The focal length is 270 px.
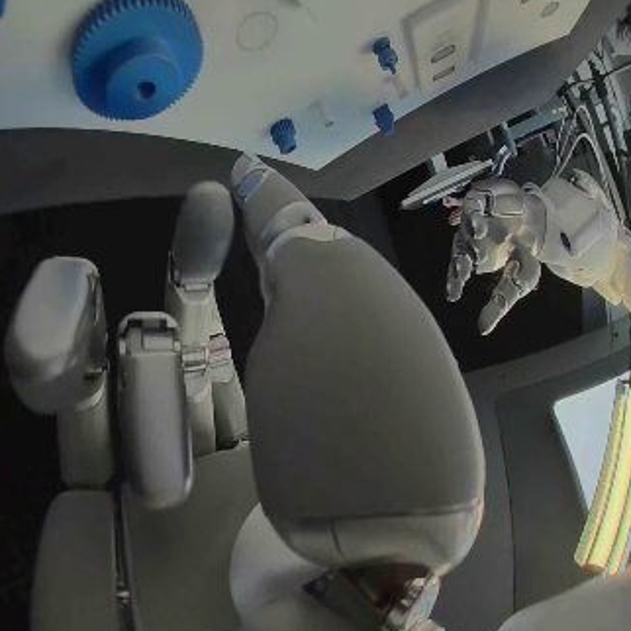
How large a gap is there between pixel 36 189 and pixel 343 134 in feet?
0.980

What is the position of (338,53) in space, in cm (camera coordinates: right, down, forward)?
(2.3, -13.9, 14.4)

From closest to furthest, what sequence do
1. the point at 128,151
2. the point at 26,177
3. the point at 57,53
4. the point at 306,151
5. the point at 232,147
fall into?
the point at 57,53 → the point at 26,177 → the point at 128,151 → the point at 232,147 → the point at 306,151

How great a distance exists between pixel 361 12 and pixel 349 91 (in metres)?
0.081

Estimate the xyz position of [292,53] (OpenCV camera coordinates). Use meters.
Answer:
(-0.007, -0.127, 0.129)

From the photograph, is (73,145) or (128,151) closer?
(73,145)

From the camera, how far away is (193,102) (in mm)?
128

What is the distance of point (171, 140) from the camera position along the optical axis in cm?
15.3

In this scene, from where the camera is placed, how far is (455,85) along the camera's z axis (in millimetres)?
247

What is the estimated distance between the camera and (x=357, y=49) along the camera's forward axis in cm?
14.7

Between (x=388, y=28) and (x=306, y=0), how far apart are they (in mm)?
81

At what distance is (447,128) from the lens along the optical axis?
0.412 meters

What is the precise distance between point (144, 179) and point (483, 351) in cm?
341.5

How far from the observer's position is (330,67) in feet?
0.512

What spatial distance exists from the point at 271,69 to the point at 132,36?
9.4 cm

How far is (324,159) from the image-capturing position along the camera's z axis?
331 mm

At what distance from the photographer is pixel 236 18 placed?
89 mm

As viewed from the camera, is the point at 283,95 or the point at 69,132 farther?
the point at 283,95

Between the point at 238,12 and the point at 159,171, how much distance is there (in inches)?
5.39

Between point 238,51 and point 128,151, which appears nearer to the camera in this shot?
point 238,51

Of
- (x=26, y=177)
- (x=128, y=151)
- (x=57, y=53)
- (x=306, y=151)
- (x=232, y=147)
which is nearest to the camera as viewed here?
(x=57, y=53)

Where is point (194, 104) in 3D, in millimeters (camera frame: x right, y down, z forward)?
(-70, -106, 130)

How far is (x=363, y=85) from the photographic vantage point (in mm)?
194
